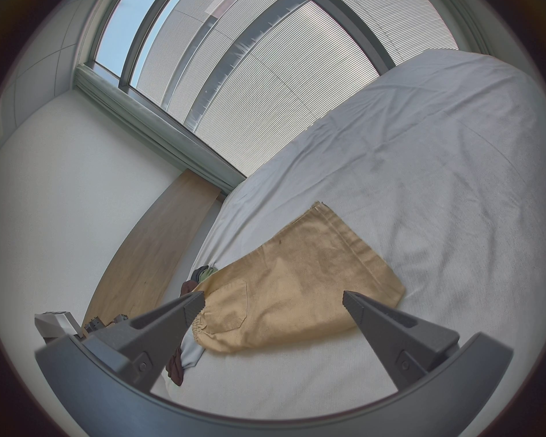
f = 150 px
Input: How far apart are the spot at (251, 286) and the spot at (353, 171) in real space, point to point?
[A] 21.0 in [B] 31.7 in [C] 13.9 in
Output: [C]
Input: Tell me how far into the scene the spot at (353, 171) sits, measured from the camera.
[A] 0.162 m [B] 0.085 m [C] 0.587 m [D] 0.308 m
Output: [D]
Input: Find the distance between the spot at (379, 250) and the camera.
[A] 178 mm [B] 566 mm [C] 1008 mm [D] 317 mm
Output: [A]
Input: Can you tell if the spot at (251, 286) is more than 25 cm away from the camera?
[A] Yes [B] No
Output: [A]
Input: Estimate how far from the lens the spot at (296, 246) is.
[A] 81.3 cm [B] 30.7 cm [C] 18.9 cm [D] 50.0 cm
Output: [B]
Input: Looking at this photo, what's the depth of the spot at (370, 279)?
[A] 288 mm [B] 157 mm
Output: [B]
